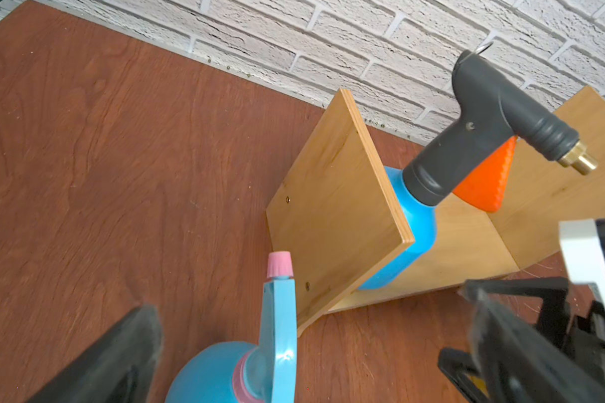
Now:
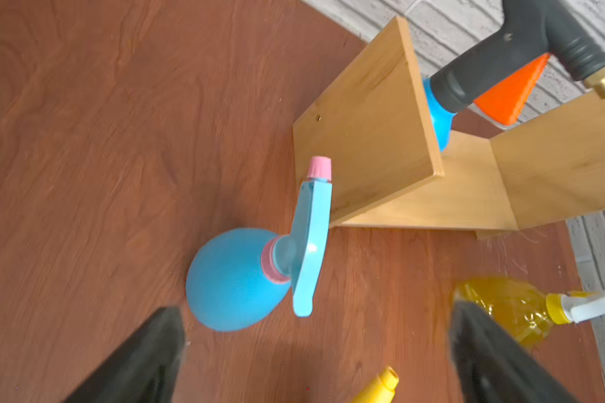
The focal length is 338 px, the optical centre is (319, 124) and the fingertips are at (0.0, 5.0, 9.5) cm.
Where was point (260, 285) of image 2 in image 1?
out of view
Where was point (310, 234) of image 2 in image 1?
[277, 345]
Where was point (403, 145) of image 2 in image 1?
[369, 216]
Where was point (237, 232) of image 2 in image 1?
[210, 352]
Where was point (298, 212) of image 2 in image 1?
[263, 321]
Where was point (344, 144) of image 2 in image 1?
[316, 222]
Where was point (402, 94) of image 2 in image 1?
[358, 164]
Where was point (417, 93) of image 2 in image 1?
[372, 161]
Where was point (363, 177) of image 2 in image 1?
[339, 256]
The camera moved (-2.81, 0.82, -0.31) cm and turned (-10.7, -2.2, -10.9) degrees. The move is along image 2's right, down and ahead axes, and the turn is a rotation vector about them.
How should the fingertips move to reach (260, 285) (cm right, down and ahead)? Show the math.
In image 1: out of view, so can't triangulate
Depth ~ 25.0 cm
Right of the camera ~ -4.4 cm
Down from the camera ~ 11.2 cm
From the fingertips = (right, down, depth) - fingertips = (-4.4, 11.2, 25.0) - (0.0, 5.0, 9.5) = (-4.4, 6.2, 15.5) cm
Between the fingers? no
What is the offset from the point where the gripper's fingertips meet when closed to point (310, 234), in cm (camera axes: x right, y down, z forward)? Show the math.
In image 1: (277, 345)
Lens distortion: small
Without the rotation = (277, 345) rotated by (10.7, 2.2, 10.9) degrees = (262, 254)
Disparity in x = 262 - 310 = -48 px
Pixels from centre = 262 - 319 = -57 px
Depth = (focal length * move right - pixels from centre * move ahead) / disparity = (338 * (-2.81) - (-57) * (-0.31)) / (-48) = (-949.78 - 17.67) / (-48) = -967.45 / (-48) = 20.2 cm
Right of the camera ~ -0.6 cm
Down from the camera ~ 6.2 cm
From the fingertips = (right, down, depth) - fingertips = (-0.6, 6.2, 20.2) - (0.0, 5.0, 9.5) = (-0.6, 1.2, 10.7) cm
Between the fingers? no
